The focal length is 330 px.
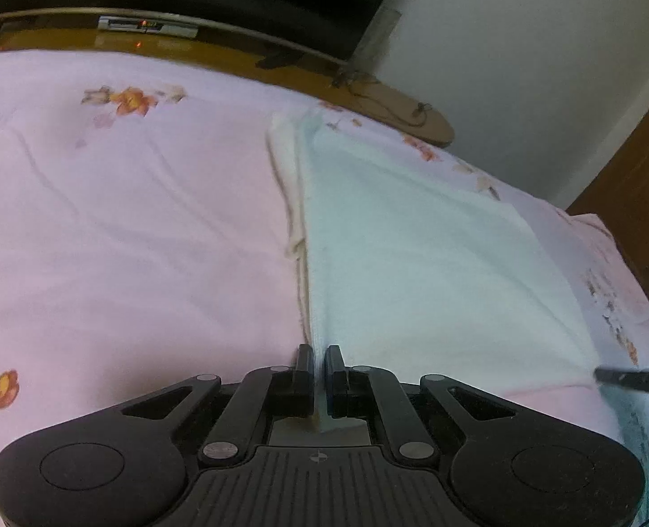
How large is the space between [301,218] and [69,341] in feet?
0.492

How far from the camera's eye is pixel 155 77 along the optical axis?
0.904ft

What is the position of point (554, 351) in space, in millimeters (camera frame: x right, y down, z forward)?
(203, 75, 239)

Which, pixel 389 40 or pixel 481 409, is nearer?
pixel 481 409

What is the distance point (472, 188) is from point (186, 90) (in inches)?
15.47

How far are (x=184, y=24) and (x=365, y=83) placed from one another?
1.837 ft

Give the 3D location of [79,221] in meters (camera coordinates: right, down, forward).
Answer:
(-0.130, -0.024, 0.144)

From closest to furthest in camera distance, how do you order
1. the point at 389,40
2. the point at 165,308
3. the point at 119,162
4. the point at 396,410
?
the point at 396,410, the point at 165,308, the point at 119,162, the point at 389,40

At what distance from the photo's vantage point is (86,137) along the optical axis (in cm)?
18.3

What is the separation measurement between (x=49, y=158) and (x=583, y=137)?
6.553ft

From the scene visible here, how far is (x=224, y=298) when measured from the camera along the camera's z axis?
0.518ft

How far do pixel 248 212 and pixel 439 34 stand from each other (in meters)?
1.138

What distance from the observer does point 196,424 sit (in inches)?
2.80

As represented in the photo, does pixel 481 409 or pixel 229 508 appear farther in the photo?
pixel 481 409

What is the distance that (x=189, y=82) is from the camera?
0.296 m

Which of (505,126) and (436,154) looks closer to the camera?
(436,154)

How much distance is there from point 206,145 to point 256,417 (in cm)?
21.7

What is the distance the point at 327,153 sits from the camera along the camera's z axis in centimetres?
27.9

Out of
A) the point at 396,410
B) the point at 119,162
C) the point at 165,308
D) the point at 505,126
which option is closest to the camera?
the point at 396,410

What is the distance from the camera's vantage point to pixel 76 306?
11.8 centimetres

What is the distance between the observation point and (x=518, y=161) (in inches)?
54.22

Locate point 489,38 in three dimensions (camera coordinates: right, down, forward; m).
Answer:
(0.610, -0.838, 0.925)

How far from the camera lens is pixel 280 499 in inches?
1.85
